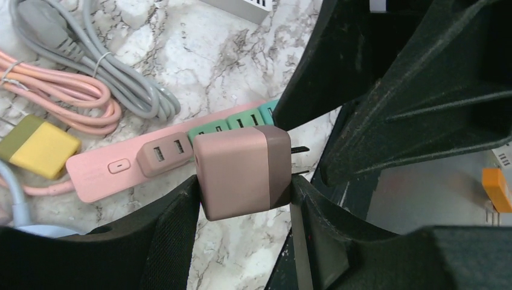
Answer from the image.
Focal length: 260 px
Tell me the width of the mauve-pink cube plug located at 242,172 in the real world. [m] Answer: 0.045
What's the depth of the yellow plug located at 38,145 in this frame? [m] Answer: 0.214
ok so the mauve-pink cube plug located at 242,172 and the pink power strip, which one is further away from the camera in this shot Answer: pink power strip
